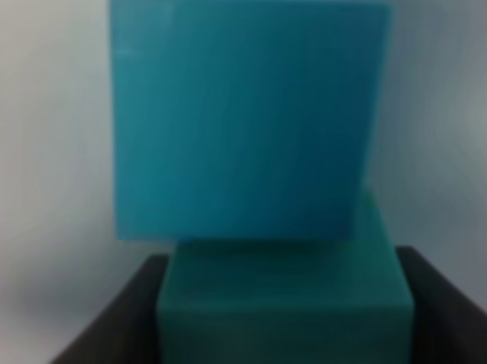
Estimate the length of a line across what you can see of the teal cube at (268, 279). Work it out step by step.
Real size ~ 4.5 cm
Endpoints: (164, 279), (405, 279)
Apparent size = 405 - 164 = 241 px
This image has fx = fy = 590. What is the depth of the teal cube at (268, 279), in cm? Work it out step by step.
Distance = focal length * real size / apparent size = 590 * 4.5 / 241 = 11.0 cm
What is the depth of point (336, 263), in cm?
11.5
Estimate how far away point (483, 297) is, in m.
0.097
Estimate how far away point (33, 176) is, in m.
0.132
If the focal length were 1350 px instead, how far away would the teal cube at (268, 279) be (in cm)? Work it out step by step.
Distance = focal length * real size / apparent size = 1350 * 4.5 / 241 = 25.2 cm
